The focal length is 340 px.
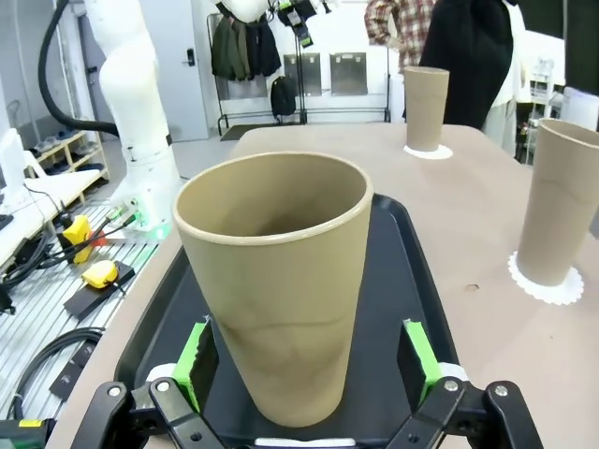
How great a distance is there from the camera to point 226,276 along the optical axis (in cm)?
12.0

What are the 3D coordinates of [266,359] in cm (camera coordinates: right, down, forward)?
(-1.6, 6.0, 15.4)

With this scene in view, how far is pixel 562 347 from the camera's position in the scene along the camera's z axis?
222 mm

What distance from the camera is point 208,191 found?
6.45 inches

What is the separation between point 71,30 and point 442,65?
3904 millimetres

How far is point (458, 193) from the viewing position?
0.466 m

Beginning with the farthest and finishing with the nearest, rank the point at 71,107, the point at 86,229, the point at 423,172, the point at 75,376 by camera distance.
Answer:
the point at 71,107 → the point at 86,229 → the point at 423,172 → the point at 75,376

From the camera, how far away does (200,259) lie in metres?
0.124

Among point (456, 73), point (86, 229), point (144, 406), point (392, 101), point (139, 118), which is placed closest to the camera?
point (144, 406)

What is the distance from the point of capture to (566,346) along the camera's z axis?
0.726ft

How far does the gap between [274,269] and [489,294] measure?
0.265m

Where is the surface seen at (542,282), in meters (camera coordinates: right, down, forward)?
(0.251, 0.052, 0.286)

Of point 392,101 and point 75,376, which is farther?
point 392,101

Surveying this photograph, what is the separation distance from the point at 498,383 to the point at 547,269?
26.9 centimetres

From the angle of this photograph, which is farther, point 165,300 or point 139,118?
point 139,118

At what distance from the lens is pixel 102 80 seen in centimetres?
51.0

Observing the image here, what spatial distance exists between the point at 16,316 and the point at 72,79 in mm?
3560

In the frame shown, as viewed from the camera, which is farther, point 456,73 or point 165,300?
point 456,73

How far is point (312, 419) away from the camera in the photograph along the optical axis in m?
0.198

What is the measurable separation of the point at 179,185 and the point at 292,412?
2.074 feet

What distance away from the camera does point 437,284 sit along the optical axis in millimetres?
311

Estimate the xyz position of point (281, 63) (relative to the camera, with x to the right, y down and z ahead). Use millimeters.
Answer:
(-217, -1892, 3447)

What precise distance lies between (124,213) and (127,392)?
2.231ft
